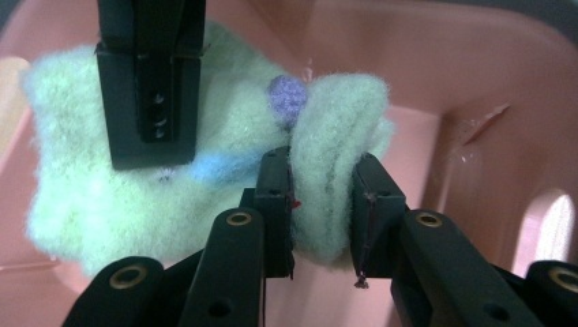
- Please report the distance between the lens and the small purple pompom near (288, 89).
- That's 101 millimeters.
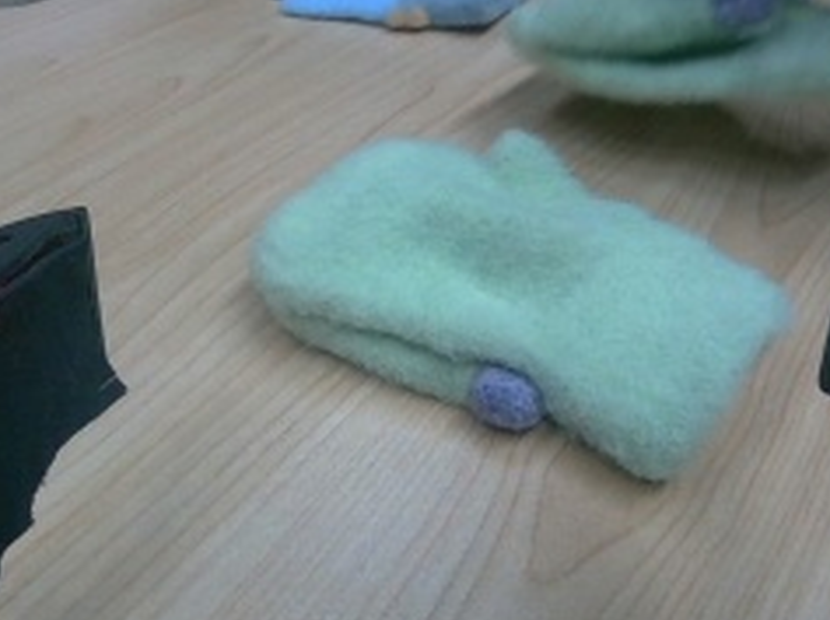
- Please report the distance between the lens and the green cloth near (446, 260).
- That's 172 millimeters.
